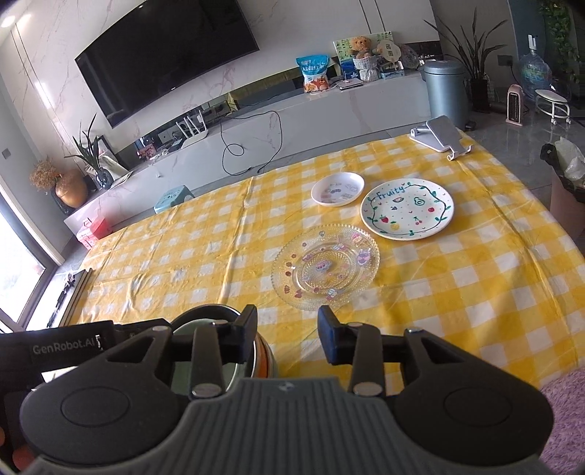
Q1. What's the depth to the surface at column 168, row 198?
a. 4.9 feet
b. 8.6 feet
A1. a

Q2. Distance of the surface at column 124, row 318 from the lens?
a. 1.5 feet
b. 0.6 feet
c. 0.9 feet
d. 2.3 feet
A2. a

Q3. Is the surface at column 499, row 198 more distant from the camera than 1.8 feet?
a. No
b. Yes
A3. a

Q4. What's farther from the viewpoint: the surface at column 508, row 248 or the surface at column 297, row 105?
a. the surface at column 508, row 248
b. the surface at column 297, row 105
A4. b

Q5. how far away is the surface at column 103, row 208 from the camera in this shot
a. 6.2 feet
b. 10.9 feet
c. 19.1 feet
A5. a

Q6. what is distance of the surface at column 154, row 160 to the camera
a. 5.7 feet
b. 8.4 feet
A6. a

